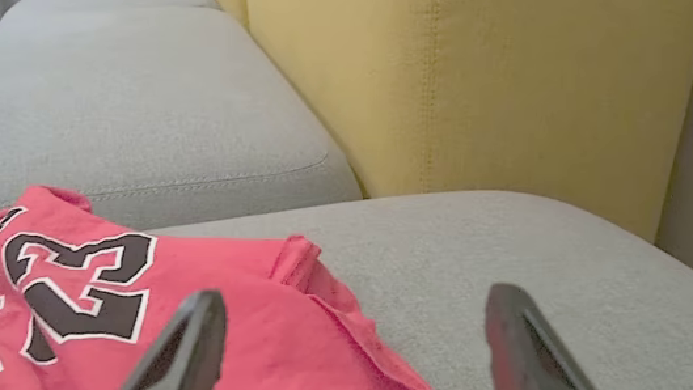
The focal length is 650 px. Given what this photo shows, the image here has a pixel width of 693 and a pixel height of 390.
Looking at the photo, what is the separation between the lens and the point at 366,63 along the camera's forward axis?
0.674m

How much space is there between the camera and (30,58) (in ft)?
3.126

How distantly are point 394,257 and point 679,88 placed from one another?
1.359ft

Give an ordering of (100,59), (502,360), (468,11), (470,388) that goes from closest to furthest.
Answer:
(502,360) → (470,388) → (468,11) → (100,59)

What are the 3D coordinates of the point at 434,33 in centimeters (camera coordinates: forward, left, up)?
(56.9, -7.5, 13.8)

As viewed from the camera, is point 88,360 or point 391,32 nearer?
point 88,360

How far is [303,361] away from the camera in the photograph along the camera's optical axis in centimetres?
24.9

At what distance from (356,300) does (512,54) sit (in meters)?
0.331

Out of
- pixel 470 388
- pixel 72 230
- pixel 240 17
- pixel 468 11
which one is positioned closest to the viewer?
pixel 470 388

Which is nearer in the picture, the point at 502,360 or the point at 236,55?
the point at 502,360

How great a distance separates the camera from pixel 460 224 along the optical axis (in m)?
0.431

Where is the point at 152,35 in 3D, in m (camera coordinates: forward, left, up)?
(1.107, 0.323, 0.264)

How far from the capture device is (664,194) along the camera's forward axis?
2.272 ft

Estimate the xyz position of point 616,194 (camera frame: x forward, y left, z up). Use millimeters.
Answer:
(663, -276, 0)

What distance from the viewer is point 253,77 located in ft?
2.904

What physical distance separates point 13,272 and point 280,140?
0.398 metres

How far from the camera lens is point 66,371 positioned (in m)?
0.242

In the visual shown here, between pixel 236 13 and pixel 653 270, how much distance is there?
4.685ft

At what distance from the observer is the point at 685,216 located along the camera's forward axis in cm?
70.1

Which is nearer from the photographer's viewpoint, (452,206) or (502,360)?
(502,360)

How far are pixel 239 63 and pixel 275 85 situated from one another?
111 millimetres

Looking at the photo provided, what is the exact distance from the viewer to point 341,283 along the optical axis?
0.331 meters

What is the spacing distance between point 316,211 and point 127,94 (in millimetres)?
393
